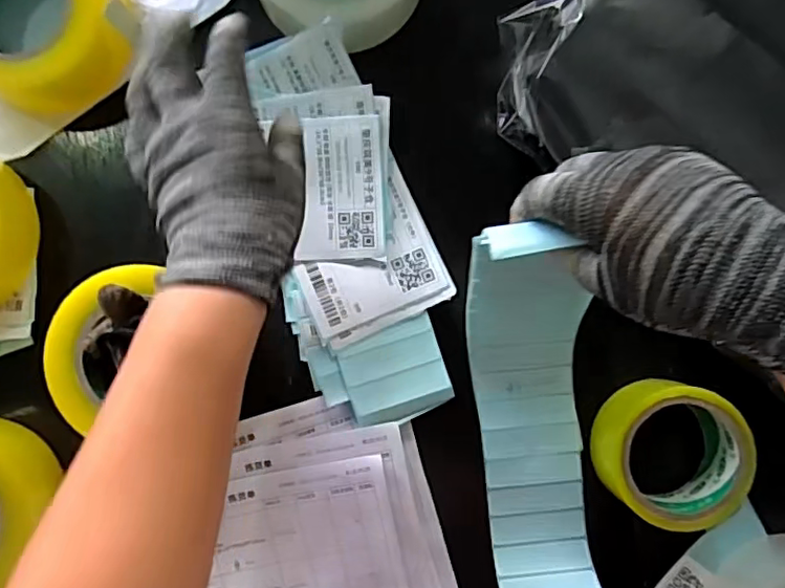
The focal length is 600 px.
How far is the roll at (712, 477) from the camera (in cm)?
43.1
